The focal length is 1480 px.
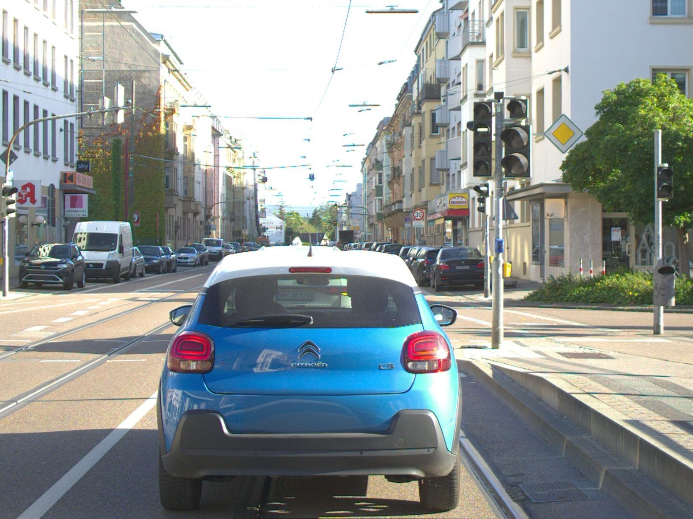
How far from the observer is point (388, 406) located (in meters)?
7.71

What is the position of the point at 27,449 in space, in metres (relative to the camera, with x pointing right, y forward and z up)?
(-2.31, 10.73, -1.37)

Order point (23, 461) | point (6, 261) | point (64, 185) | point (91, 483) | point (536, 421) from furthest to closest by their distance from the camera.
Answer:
1. point (64, 185)
2. point (6, 261)
3. point (536, 421)
4. point (23, 461)
5. point (91, 483)

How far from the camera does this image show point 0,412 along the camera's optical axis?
44.4 feet

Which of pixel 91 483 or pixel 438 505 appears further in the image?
pixel 91 483

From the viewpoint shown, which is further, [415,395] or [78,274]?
[78,274]

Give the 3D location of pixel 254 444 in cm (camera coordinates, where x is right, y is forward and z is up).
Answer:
(-48, 766, -95)

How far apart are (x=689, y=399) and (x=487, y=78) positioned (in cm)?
5982

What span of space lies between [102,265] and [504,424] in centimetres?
4708

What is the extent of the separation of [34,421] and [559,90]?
4077 centimetres

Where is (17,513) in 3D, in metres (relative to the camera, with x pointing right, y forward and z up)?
(-1.82, 8.21, -1.40)

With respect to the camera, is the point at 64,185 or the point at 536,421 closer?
the point at 536,421

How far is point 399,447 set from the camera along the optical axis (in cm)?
766

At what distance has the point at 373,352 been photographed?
7.79 metres

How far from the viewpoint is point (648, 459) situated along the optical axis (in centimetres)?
922

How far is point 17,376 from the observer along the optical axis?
16718 mm

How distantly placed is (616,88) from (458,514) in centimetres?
3988

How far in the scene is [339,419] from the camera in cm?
778

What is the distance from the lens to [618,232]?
58.1 m

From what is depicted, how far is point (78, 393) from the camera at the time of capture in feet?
48.2

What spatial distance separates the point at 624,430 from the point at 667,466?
1239 millimetres

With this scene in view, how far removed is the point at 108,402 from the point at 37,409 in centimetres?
71

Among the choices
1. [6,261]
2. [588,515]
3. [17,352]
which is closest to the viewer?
[588,515]
